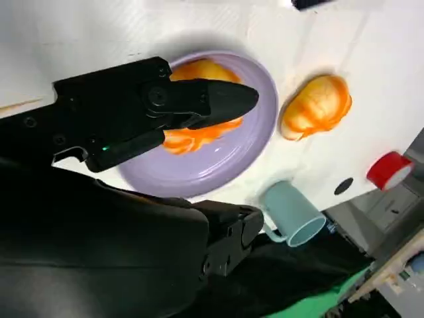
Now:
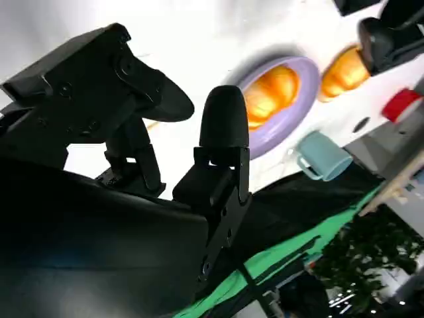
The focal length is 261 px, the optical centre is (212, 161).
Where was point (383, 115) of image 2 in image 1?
[370, 179]
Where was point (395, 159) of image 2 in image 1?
[387, 239]
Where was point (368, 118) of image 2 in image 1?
[352, 179]
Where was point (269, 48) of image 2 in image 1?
[203, 37]
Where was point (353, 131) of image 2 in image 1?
[334, 193]
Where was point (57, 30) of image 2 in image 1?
out of view
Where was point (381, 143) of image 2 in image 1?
[372, 219]
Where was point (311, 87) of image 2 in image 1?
[269, 112]
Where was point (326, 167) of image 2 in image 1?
[293, 228]
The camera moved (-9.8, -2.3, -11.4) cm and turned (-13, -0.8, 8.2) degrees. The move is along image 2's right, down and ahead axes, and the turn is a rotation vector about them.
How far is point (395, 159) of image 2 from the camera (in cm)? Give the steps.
In image 1: (387, 239)
Lens distortion: small
Corrected for the turn = (387, 239) rotated by (13, 0.8, -8.2) degrees = (392, 153)
Shift in y = 153 − 159 = -6 px, too small to triangulate
Depth ≈ 157.6 cm
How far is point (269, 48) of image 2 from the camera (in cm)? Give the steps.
In image 1: (203, 37)
Lens distortion: small
Corrected for the turn = (203, 37) rotated by (13, 0.8, -8.2) degrees = (181, -43)
Shift in y = -43 − 48 = -91 px
Pixels from centre = -43 − 161 = -204 px
Depth = (focal length × move down − pixels from centre × move ahead) ÷ shift = (261 × (-2.3) − (-204) × (-11.4)) ÷ (-91) = (-600.3 − 2325.6) ÷ (-91) = -2925.9 ÷ (-91) = 32.2 cm
